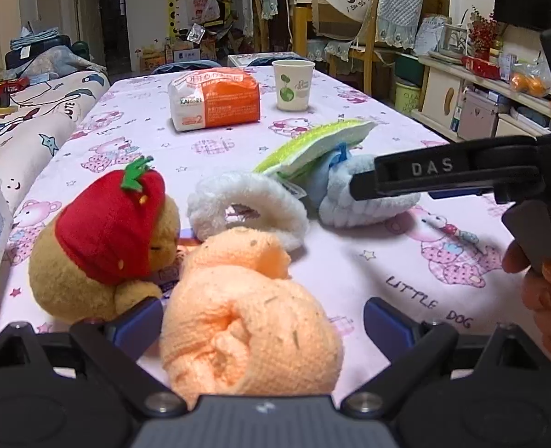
Q1. Can you see a red strawberry hat? True or false?
A1. True

Q2. Point to the paper cup, then give the depth in m.
A2. column 292, row 85, 0.485 m

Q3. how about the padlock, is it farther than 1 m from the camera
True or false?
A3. I don't see any padlock in this image.

Q4. is the table at pixel column 405, row 267 further away than 0.3 m from cam
True or false?
A4. False

Q5. Is point column 148, row 277 or is point column 413, row 289 the farther one from the camera? Use a full sentence.
A5. Comparing point column 413, row 289 and point column 148, row 277, the more distant object is point column 413, row 289.

